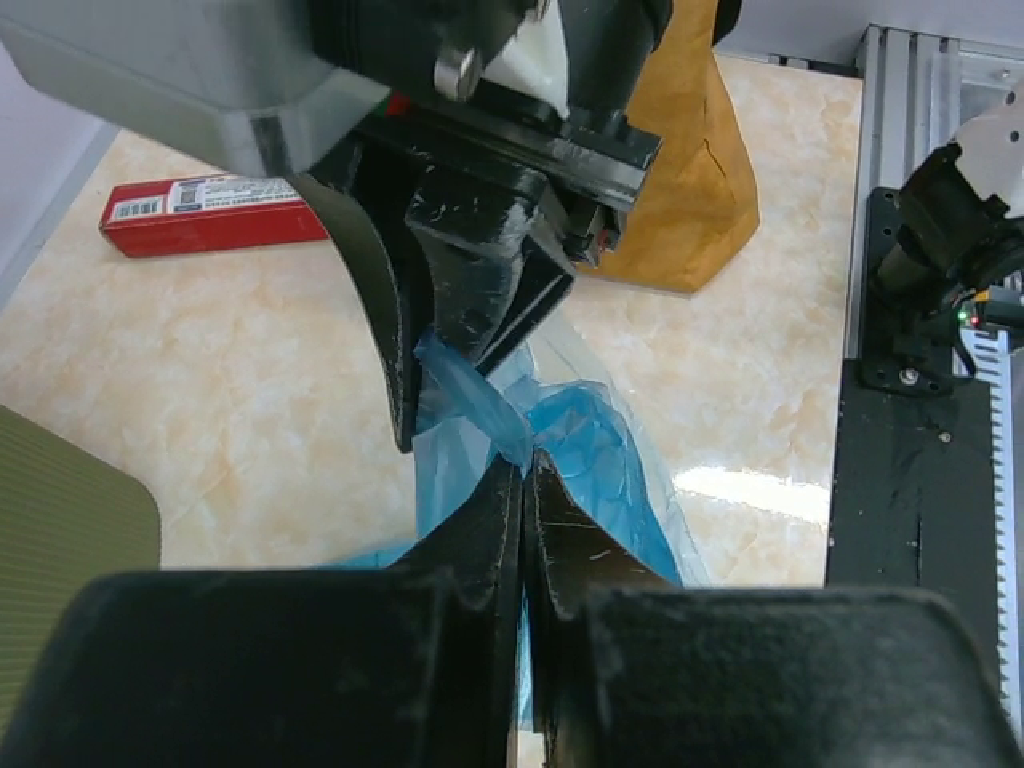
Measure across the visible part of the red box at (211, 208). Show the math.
True span ≈ 6.1 cm
Edge pixels: (208, 177), (216, 250)
Span in pixels = √((216 − 208)² + (250 − 177)²) = 73 px
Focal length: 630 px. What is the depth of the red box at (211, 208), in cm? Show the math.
Depth = focal length × true span ÷ span in pixels = 630 × 6.1 ÷ 73 = 52.6 cm
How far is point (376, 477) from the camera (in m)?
0.48
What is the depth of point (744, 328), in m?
0.52
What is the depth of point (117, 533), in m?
0.41
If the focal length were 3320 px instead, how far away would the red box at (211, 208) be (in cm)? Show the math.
Depth = focal length × true span ÷ span in pixels = 3320 × 6.1 ÷ 73 = 277.4 cm
